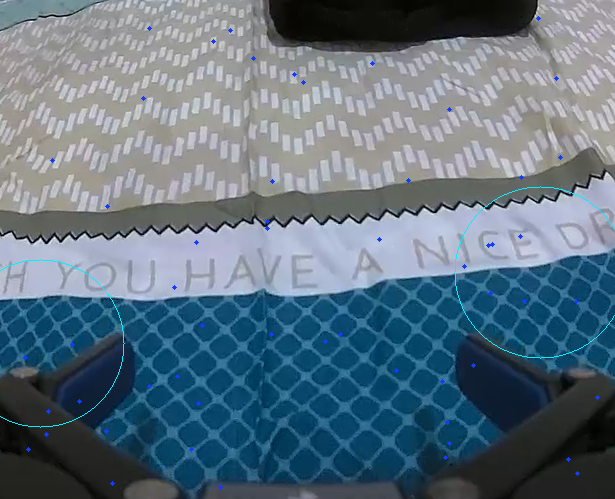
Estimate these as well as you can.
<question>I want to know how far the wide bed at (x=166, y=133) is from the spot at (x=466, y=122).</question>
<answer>~179 millimetres</answer>
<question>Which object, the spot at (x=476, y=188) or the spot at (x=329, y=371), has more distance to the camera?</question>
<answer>the spot at (x=476, y=188)</answer>
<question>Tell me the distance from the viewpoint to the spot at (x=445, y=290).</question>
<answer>~217 millimetres</answer>
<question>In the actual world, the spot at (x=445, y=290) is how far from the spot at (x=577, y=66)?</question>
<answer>~212 millimetres</answer>
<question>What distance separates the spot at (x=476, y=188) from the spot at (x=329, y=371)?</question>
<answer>~124 millimetres</answer>
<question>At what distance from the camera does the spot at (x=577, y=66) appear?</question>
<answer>~304 millimetres</answer>
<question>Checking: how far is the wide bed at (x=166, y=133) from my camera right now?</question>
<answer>~297 millimetres</answer>
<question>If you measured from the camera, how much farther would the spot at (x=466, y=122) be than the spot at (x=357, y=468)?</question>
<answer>~113 millimetres</answer>
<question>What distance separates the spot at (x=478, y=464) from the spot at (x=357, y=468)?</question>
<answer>~113 millimetres</answer>
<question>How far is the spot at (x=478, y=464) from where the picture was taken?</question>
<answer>~69 millimetres</answer>
